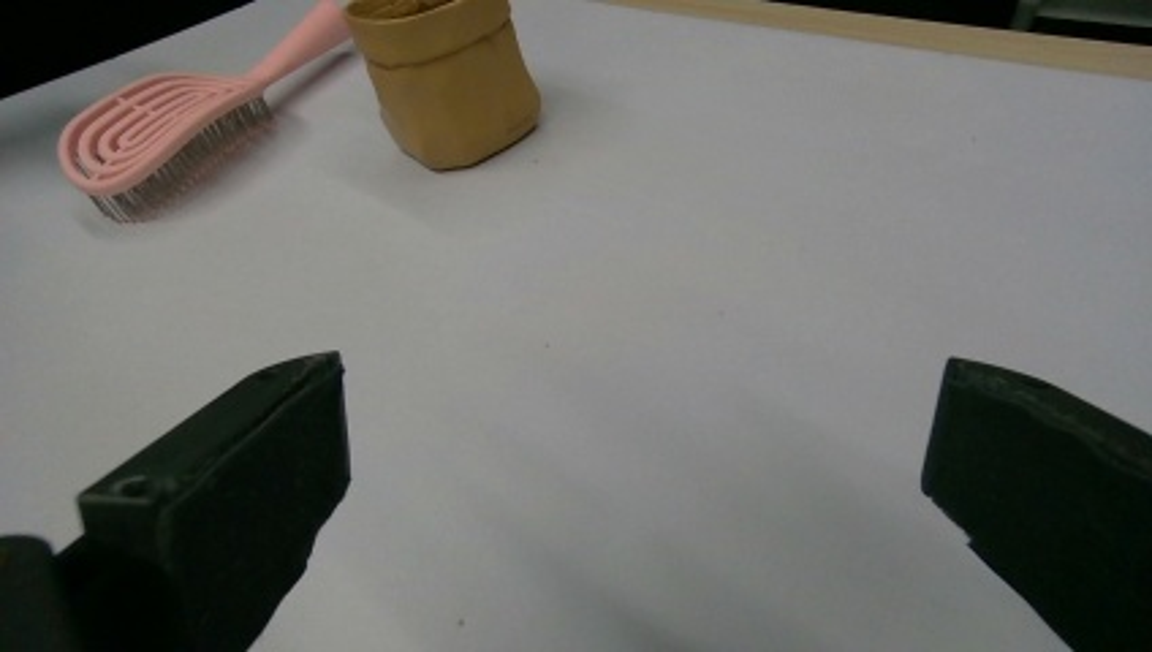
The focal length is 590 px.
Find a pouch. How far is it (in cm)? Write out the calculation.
Position in the image: (441, 77)
Edge pixels: (377, 94), (519, 48)
Apparent span = √((519 − 377)² + (94 − 48)²) = 149 px
Actual span ≈ 7.4 cm
Depth = focal length × actual span / apparent span = 590 × 7.4 / 149 = 29.3 cm
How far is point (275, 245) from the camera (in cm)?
28.8
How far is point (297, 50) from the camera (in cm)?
40.1
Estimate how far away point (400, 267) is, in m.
0.262
